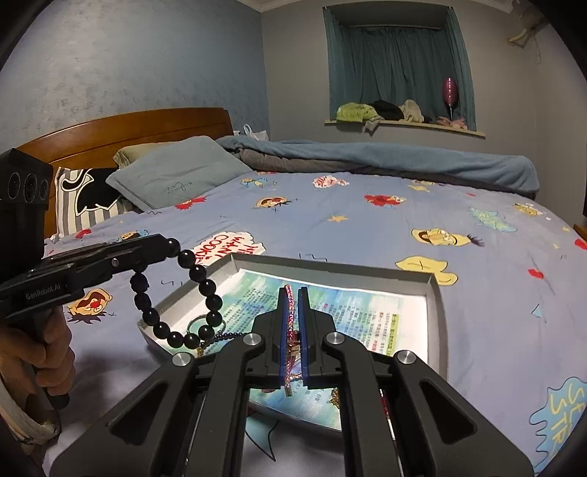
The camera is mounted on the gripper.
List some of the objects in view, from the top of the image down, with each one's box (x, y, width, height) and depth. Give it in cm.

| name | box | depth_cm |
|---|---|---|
| pink balloon | [442, 78, 17, 29] | 153.9 |
| green cloth | [336, 102, 43, 21] | 183.4 |
| white plastic bag | [243, 124, 26, 17] | 193.0 |
| blue-gray pillow | [106, 136, 146, 76] | 86.3 |
| dark beaded keychain | [130, 238, 113, 112] | 15.4 |
| shallow gray box | [138, 254, 310, 125] | 25.1 |

